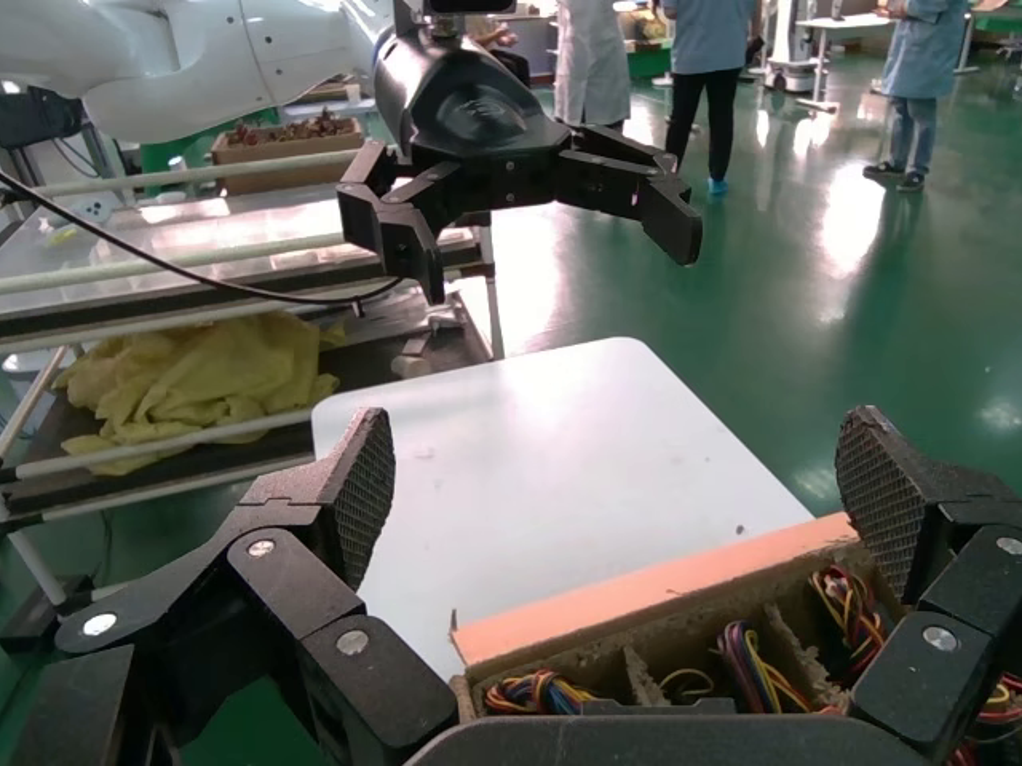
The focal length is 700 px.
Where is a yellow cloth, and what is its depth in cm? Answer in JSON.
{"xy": [190, 374], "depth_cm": 152.0}
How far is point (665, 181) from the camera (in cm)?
30.4
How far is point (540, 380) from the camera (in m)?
1.17
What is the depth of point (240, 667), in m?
0.10
